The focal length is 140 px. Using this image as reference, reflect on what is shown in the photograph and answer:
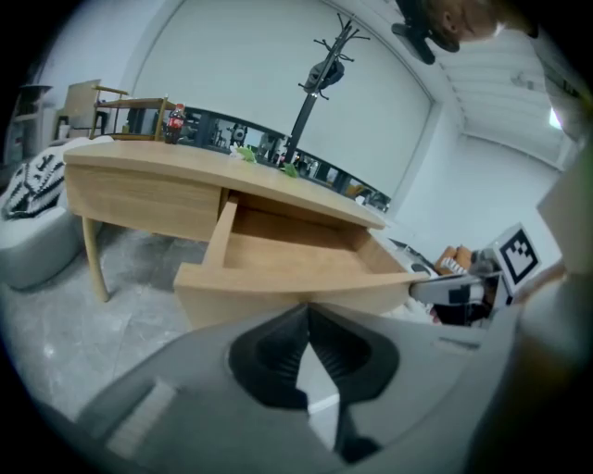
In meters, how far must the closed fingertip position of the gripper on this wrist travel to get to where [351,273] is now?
0.20

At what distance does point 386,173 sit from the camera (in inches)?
66.52

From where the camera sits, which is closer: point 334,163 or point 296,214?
point 296,214

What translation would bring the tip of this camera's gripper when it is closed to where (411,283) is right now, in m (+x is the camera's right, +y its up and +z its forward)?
(0.160, -0.027, 0.069)

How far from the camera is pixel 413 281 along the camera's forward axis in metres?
0.18

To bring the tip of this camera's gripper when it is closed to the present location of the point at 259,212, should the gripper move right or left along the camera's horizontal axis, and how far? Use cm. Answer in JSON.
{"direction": "left", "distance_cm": 11.9}

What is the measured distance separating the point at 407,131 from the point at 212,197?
242.7 cm

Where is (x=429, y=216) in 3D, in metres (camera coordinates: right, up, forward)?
(2.391, 0.317, 2.136)

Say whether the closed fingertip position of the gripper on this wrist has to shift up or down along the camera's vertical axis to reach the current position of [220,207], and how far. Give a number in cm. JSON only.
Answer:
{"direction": "up", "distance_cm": 9.2}

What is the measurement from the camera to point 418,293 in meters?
0.17

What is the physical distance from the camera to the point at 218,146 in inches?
45.10

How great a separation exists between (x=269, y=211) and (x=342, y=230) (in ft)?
0.77

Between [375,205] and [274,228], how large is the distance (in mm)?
1886

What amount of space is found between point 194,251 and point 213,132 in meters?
1.28

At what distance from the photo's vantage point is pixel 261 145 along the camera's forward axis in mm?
1429

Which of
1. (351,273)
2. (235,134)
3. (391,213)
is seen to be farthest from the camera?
(391,213)

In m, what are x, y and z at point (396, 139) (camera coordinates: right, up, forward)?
(1.220, 1.247, 1.454)

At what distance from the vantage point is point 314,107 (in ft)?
3.52

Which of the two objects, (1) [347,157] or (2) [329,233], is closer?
(2) [329,233]

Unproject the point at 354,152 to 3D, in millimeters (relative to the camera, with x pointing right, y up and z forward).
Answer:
(571, 922, 1419)

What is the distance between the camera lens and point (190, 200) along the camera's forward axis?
6.63 inches

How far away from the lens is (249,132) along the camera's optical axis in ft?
4.35

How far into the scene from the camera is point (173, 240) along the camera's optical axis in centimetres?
53.4

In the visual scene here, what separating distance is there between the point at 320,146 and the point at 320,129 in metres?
0.18

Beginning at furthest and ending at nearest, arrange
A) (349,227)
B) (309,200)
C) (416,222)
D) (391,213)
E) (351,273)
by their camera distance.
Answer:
(416,222) > (391,213) > (349,227) > (351,273) > (309,200)

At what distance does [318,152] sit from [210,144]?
1.11 meters

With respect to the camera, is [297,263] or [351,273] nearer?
[297,263]
